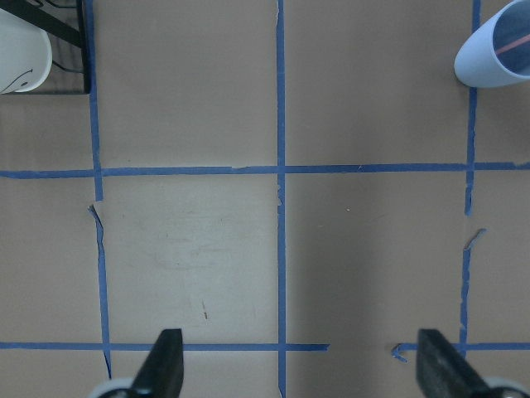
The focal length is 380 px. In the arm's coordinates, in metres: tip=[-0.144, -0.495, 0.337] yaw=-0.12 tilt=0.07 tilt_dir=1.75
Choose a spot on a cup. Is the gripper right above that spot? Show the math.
Cup: at (493, 57)
Spot straight below the gripper: (284, 231)
Offset right in the image ≈ 0.211 m
Offset up in the image ≈ 0.184 m
Image right, in the arm's axes = (cos(yaw), sin(yaw)) = (cos(-0.12), sin(-0.12)) = (0.993, -0.120)
Image up, in the arm's axes = (-sin(yaw), cos(yaw)) = (0.120, 0.993)
Move = offset right × image right + offset up × image up = 0.211 × (0.993, -0.120) + 0.184 × (0.120, 0.993) = (0.232, 0.157) m
Goal = tip + move = (-0.144, -0.495) + (0.232, 0.157) = (0.088, -0.338) m
Distance to move = √(0.232² + 0.157²) = 0.280 m
Lined up (within 0.02 m)? 0.280 ≥ 0.02, so no
